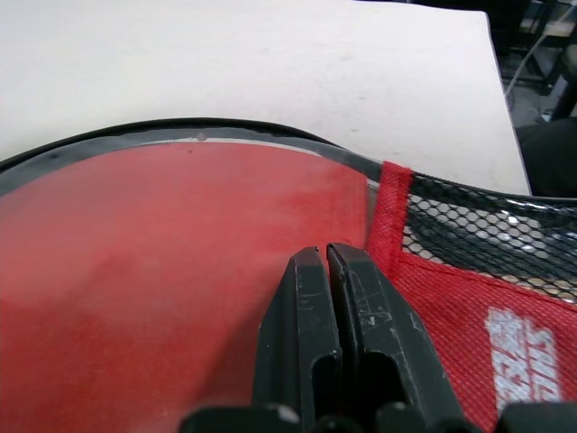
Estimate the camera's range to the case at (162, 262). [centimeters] 10.8cm.
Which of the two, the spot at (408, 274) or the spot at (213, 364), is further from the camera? The spot at (408, 274).
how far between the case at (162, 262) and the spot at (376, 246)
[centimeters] 6.7cm.
